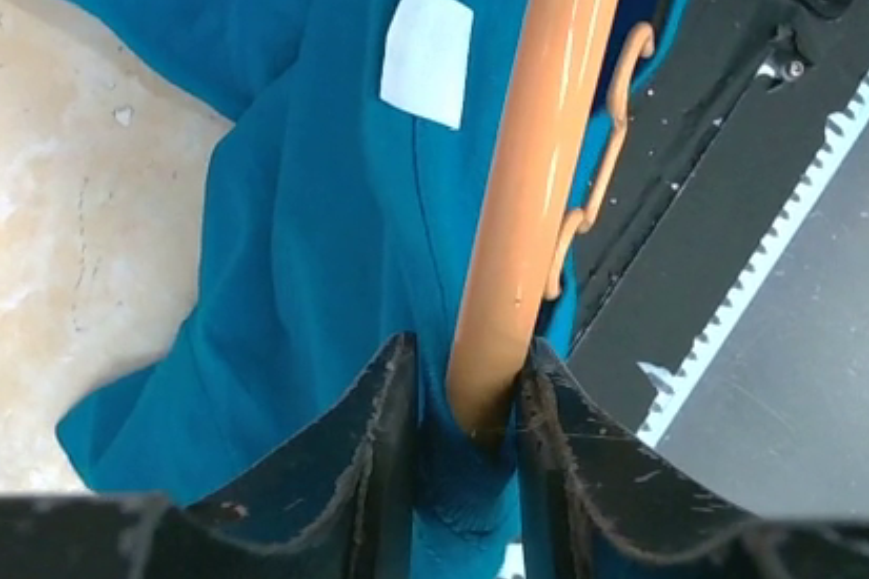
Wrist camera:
Input: How deep is the white label at (423, 72) relative to the fingertips, in the gripper's pointing direction (inches)?
Output: 1.8
Input: Is the gripper's aim off the white label at (423, 72) by no more than 0.5 inches? (yes/no)
Output: no
